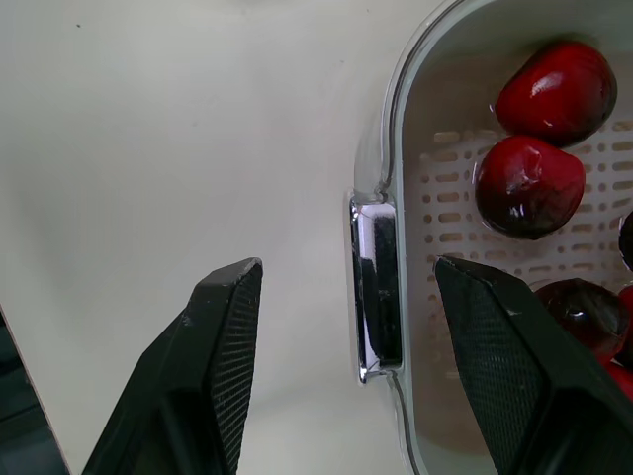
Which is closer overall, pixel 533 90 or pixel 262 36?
pixel 533 90

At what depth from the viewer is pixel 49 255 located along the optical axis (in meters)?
0.164

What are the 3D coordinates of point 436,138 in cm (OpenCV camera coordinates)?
(4.6, -3.9, 15.0)

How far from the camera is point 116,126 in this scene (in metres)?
0.160

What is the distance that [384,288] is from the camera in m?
0.095

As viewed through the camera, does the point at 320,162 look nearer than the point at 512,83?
No

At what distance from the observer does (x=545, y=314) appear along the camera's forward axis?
0.068m

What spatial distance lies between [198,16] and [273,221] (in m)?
0.090

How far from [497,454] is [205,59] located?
0.165m

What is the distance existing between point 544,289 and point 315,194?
0.311 feet

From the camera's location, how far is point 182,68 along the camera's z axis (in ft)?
0.523

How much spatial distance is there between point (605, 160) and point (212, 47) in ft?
0.542

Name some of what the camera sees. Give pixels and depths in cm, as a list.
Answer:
- chrome handle (380,287): 9.6 cm

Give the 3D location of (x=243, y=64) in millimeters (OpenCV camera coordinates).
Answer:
(-31, -72, 160)

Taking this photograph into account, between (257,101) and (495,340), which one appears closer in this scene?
(495,340)

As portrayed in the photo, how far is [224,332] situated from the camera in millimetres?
67

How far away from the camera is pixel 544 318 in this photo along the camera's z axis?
0.219 feet

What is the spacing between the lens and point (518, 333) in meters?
0.063
